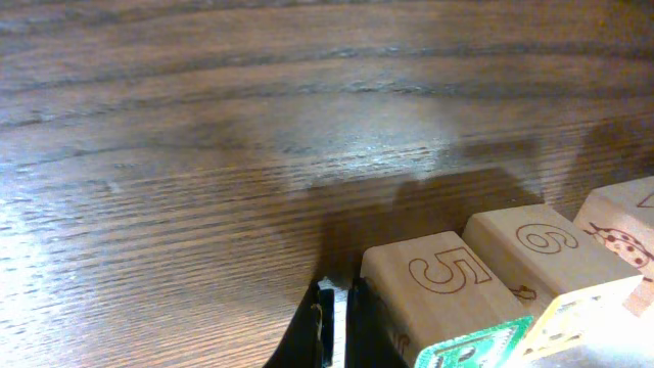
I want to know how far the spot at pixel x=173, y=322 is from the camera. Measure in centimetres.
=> 8.3 cm from the camera.
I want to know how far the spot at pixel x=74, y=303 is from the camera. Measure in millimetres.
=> About 71 mm.
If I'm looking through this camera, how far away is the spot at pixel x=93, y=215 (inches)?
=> Looks like 2.4 in.
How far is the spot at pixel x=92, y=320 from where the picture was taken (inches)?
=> It's 3.0 in away.
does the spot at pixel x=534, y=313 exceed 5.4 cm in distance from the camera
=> Yes.
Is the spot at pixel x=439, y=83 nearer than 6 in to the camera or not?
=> Yes.
